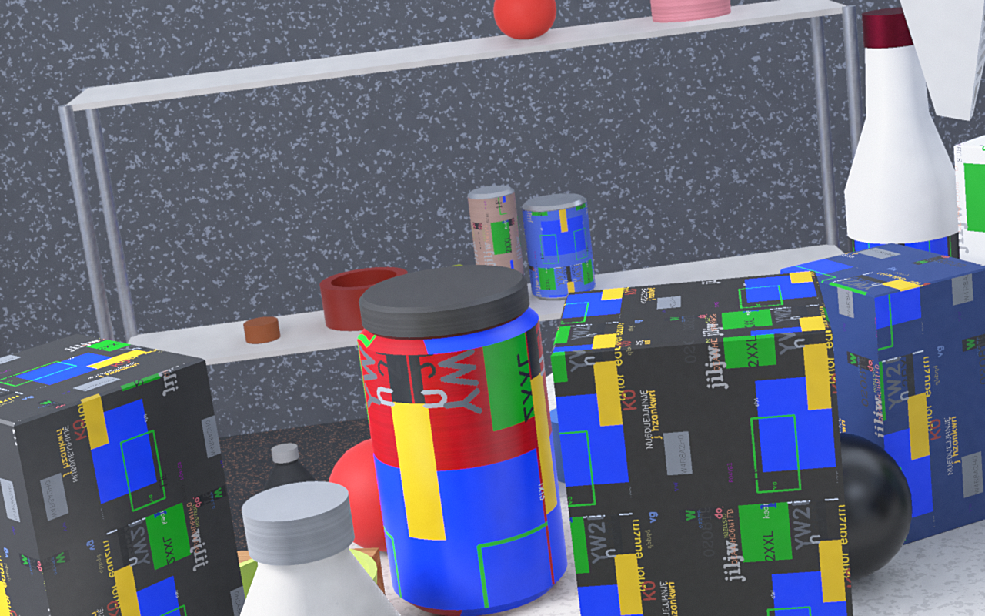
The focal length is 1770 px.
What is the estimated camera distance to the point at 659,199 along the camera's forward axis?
3.585 metres

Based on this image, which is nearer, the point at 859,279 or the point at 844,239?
the point at 859,279

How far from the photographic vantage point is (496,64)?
349.8 centimetres

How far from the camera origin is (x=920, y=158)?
2.992 ft

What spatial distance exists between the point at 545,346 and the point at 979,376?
281.9cm

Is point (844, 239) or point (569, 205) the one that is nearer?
point (569, 205)

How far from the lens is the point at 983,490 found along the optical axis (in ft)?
2.767

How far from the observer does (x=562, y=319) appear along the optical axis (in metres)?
0.504

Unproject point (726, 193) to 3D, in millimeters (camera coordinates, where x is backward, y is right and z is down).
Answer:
(-3591, 473, -231)

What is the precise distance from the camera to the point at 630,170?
356.7 centimetres

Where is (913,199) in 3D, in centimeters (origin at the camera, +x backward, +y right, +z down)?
(-91.0, 21.6, -5.6)

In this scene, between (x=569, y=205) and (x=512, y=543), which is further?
(x=569, y=205)

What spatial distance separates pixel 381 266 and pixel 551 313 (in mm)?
1646

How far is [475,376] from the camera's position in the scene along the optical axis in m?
0.778

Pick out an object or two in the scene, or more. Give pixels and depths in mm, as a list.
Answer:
- box (913, 371): 813 mm

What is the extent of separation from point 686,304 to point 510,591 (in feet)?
1.089

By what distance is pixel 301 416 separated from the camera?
3.650 meters

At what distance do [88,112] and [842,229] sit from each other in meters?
1.987
